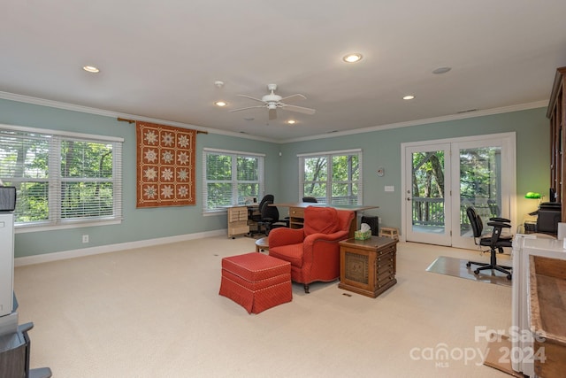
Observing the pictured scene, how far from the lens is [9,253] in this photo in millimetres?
1323

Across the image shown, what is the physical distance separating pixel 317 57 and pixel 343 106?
6.21 feet

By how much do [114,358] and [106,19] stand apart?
99.4 inches

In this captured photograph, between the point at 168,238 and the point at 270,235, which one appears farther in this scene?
the point at 168,238

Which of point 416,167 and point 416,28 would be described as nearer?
point 416,28

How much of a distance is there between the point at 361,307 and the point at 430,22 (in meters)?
2.57

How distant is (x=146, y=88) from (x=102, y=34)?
1.32 metres

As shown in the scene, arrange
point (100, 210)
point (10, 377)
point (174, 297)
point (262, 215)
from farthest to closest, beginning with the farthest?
point (262, 215)
point (100, 210)
point (174, 297)
point (10, 377)

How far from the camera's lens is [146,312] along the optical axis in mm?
2602

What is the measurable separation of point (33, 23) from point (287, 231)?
3095mm

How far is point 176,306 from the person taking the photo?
271cm

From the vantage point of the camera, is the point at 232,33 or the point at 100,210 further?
the point at 100,210

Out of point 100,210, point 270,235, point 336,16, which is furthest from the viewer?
point 100,210

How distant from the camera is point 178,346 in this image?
2045 mm

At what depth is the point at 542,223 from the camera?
2.92 meters

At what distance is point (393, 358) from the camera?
1906mm

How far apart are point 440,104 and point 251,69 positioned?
3.15 m

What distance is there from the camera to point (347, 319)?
2.46 metres

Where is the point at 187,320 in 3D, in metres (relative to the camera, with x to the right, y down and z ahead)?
(-0.85, 1.16, 2.45)

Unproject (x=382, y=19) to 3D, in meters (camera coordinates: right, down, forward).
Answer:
(0.78, -1.34, 2.17)

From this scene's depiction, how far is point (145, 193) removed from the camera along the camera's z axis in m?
5.29

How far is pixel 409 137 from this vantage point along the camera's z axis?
5.68 meters

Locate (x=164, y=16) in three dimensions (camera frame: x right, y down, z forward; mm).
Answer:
(-918, -1331, 2125)
